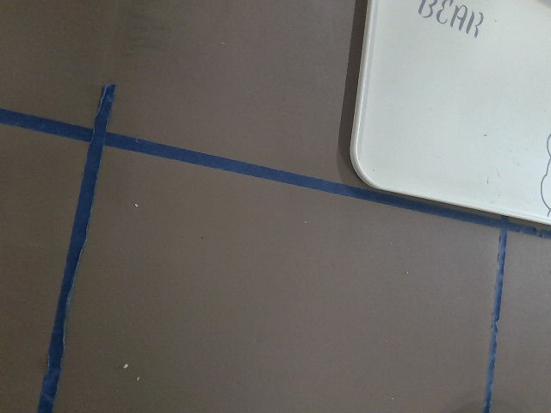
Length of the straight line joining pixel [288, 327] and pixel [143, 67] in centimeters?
approx 23.2 centimetres
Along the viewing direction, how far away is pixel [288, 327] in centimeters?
Looks like 33.0 centimetres.
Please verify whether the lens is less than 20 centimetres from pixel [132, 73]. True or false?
False.
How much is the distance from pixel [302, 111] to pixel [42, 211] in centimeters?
Looks like 21.1 centimetres.
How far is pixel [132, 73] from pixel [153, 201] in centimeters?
9.5 centimetres
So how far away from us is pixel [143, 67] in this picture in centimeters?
I'd say 29.5 centimetres.
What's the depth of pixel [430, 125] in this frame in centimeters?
It's roughly 38.6 centimetres from the lens.
